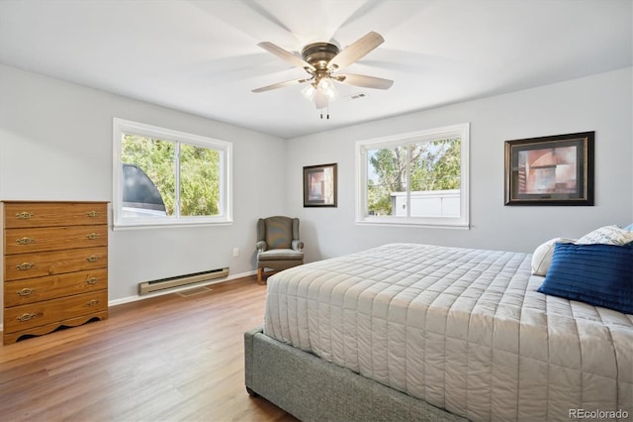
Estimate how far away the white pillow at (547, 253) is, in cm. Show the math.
Edges: (563, 238), (532, 274)
Real size ~ 29.0 cm
Apparent size = sqrt((563 - 532)**2 + (274 - 238)**2) = 48 px
Focal length ~ 290 px
Depth = focal length * real size / apparent size = 290 * 29.0 / 48 = 175.2 cm
